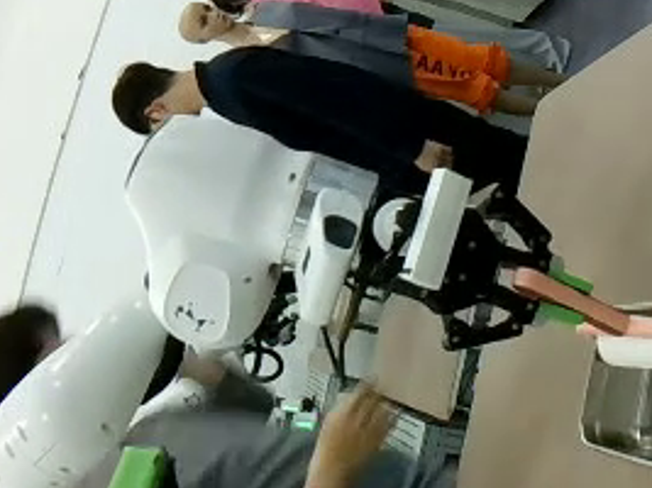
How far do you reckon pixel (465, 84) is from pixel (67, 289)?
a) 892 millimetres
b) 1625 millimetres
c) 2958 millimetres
c
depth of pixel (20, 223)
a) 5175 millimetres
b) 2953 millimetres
a
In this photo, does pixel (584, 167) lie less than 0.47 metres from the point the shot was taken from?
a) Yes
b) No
b
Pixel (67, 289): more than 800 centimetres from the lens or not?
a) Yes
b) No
b
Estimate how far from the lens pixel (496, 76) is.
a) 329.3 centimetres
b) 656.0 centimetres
a
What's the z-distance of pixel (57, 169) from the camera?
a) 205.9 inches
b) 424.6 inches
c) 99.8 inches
a
